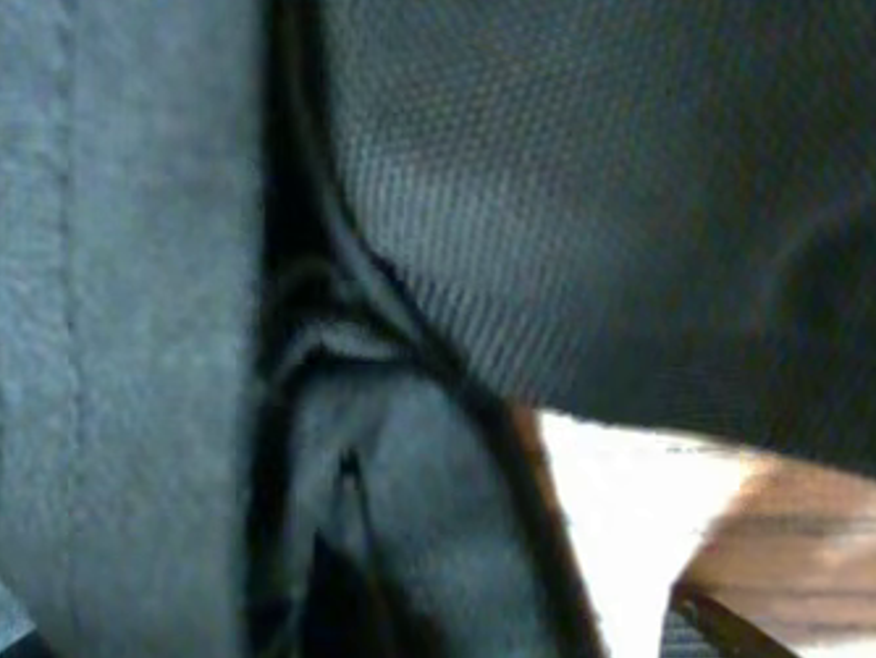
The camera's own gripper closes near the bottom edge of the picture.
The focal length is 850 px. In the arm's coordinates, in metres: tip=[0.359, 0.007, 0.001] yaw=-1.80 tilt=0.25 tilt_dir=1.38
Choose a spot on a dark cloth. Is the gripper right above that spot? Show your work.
Dark cloth: at (748, 124)
Spot straight below the gripper: (397, 632)
Offset right in the picture ≈ 0.027 m
Offset up in the picture ≈ 0.059 m
Picture right, in the arm's axes = (cos(yaw), sin(yaw)) = (cos(-1.80), sin(-1.80)) = (-0.227, -0.974)
Picture up, in the arm's axes = (-sin(yaw), cos(yaw)) = (0.974, -0.227)
Move = offset right × picture right + offset up × picture up = 0.027 × (-0.227, -0.974) + 0.059 × (0.974, -0.227) = (0.051, -0.040) m
Goal = tip + move = (0.359, 0.007) + (0.051, -0.040) = (0.410, -0.033) m
Length of the move = √(0.051² + (-0.040)²) = 0.065 m
Lined up (within 0.02 m)? 0.065 ≥ 0.02, so no
